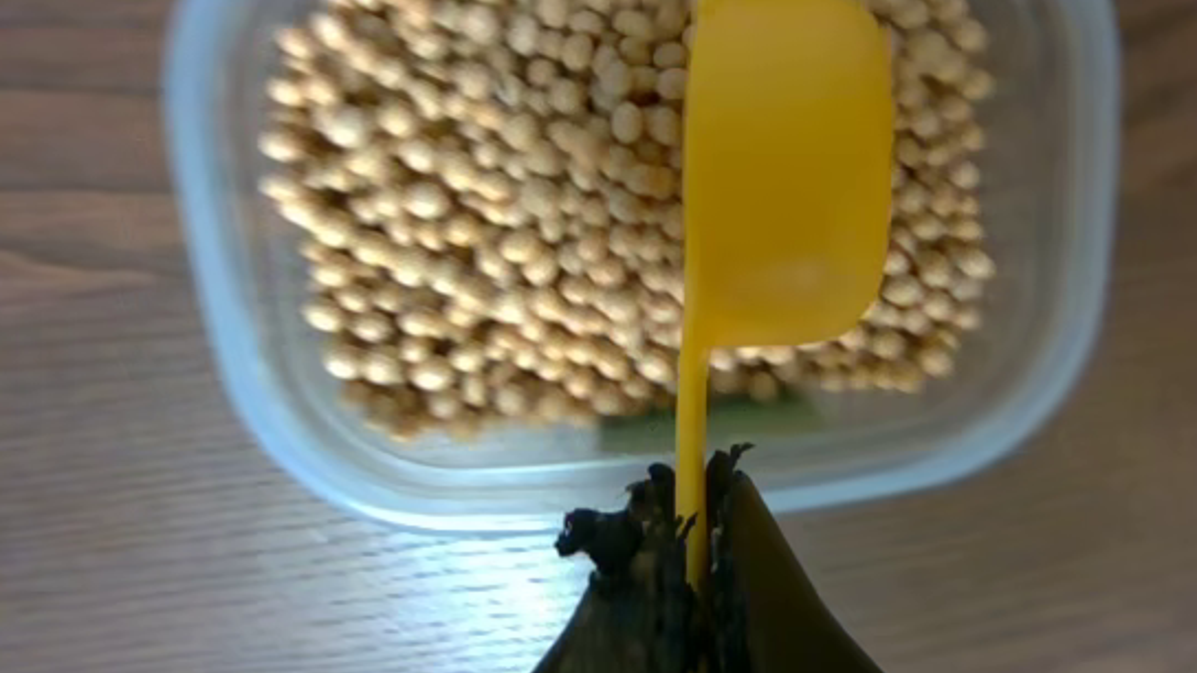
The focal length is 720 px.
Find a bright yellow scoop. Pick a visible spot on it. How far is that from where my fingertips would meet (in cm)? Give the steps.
Where the fingertips would meet: at (671, 542), depth: about 9.5 cm
Bright yellow scoop: at (791, 111), depth: about 10.4 cm
Ahead = object depth - fingertip depth = 10.4 - 9.5 = 0.9 cm
Right of the fingertips: about 1.7 cm
Down from the fingertips: about -5.9 cm
Distance = sqrt(ahead^2 + right^2 + down^2) = sqrt(0.9^2 + 1.7^2 + (-5.9)^2) = 6.2 cm
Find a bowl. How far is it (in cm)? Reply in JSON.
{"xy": [883, 445], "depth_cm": 14.2}
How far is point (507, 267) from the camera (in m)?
0.137
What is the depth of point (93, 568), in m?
0.203
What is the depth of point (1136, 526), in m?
0.232
